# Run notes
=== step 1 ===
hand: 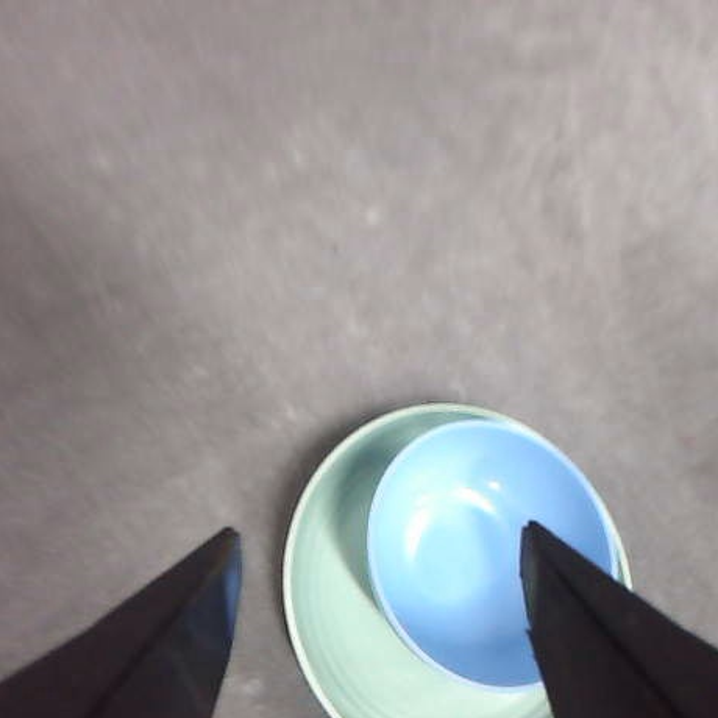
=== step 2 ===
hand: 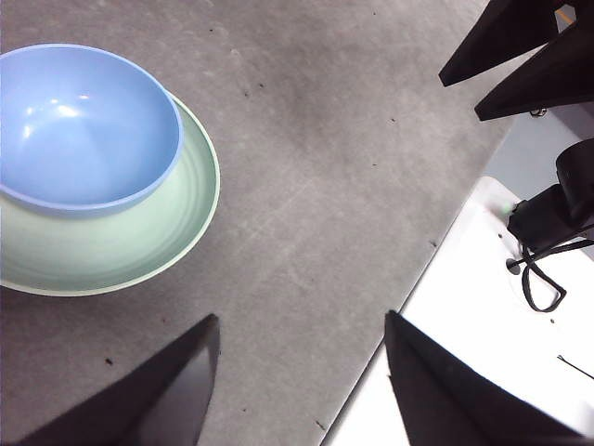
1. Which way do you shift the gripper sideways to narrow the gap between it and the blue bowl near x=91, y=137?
Left
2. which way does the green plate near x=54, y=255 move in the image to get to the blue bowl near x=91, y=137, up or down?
Up
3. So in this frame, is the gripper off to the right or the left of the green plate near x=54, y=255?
Right
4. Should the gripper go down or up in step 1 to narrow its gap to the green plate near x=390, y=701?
Down
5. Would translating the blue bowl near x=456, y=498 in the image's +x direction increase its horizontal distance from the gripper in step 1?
Yes
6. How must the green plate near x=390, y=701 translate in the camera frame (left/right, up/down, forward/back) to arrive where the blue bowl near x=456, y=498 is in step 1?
Right 40mm, up 96mm, forward 54mm
